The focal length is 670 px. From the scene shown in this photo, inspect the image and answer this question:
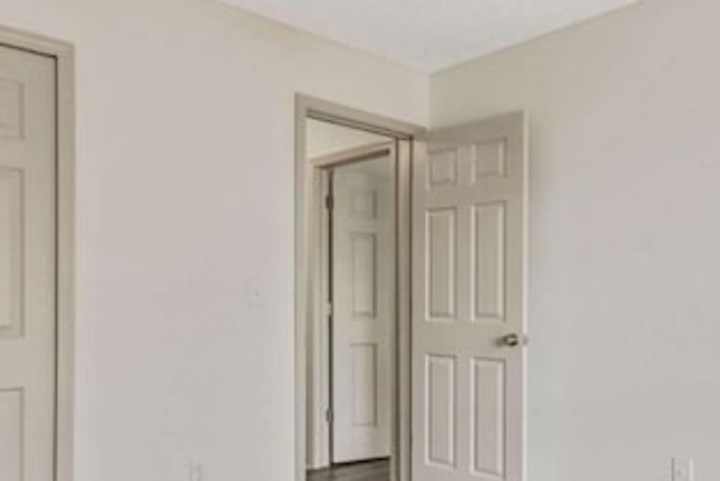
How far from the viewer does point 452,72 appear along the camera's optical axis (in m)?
4.00

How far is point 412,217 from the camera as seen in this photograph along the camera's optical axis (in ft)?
12.9

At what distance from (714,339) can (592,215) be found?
0.84 metres

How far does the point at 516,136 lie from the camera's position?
342 cm

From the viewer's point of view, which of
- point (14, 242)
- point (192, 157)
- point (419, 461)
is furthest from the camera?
point (419, 461)

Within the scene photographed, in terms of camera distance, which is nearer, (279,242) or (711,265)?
(711,265)

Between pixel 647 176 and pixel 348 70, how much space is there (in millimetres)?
1642

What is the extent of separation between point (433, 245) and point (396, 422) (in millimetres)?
1115

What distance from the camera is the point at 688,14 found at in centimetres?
293

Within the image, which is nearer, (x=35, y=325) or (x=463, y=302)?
(x=35, y=325)

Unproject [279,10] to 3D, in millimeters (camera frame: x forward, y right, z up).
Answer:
(3346, -356, 1054)

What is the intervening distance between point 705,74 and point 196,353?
2512 millimetres

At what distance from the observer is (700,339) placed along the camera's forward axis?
2.73m

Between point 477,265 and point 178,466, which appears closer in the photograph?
point 178,466

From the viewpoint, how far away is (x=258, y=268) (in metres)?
3.24

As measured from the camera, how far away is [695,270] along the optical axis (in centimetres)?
278

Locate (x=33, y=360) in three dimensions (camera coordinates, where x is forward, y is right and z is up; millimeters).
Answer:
(2597, -1209, -462)

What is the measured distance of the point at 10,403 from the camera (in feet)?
8.31

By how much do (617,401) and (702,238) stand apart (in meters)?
0.84

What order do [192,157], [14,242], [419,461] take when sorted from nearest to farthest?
1. [14,242]
2. [192,157]
3. [419,461]

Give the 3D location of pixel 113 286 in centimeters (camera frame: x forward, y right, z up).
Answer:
(280, -98, -20)

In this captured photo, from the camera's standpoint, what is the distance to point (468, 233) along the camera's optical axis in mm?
3616

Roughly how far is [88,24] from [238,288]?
1.21 metres
